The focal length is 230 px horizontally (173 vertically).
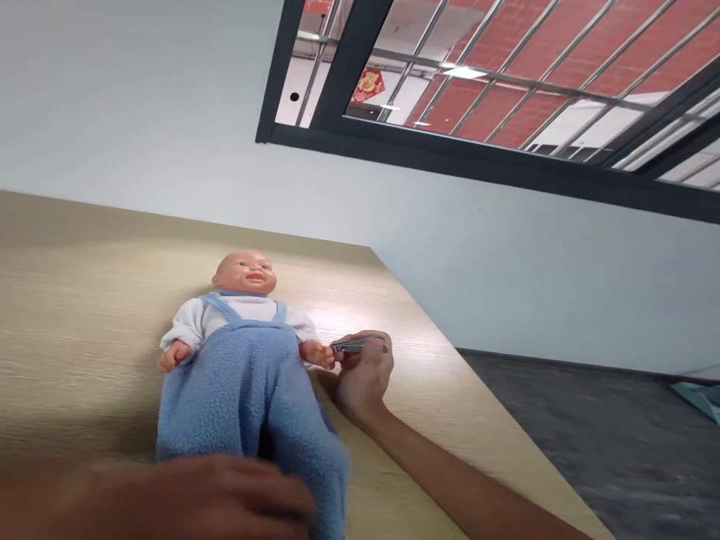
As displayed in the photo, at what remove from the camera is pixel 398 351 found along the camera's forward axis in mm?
455

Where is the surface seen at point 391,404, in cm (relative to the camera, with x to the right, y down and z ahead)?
(3.8, 23.6, 35.6)

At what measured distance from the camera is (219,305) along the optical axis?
0.277 m

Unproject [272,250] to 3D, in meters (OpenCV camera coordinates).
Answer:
(-0.211, -0.068, 0.576)

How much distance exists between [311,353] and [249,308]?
0.108 m

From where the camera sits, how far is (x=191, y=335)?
23.6 centimetres

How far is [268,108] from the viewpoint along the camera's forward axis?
48.2 cm

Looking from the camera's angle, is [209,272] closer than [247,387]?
No

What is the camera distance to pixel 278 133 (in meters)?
0.518

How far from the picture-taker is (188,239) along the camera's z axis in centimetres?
44.7

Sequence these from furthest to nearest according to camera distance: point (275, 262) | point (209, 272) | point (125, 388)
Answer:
point (275, 262) → point (209, 272) → point (125, 388)

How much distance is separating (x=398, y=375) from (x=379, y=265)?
0.416 meters

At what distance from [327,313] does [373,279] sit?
230mm

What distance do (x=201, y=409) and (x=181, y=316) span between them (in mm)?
166

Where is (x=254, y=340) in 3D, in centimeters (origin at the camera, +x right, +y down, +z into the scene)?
(-11.1, 10.7, 24.3)

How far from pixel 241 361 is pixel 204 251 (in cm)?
36.3

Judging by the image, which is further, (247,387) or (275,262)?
(275,262)

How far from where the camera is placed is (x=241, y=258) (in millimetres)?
334

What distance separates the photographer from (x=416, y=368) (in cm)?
43.6

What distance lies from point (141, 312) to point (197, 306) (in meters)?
0.111

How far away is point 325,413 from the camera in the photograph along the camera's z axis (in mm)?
281

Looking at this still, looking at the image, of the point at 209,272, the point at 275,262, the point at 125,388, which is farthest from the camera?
the point at 275,262
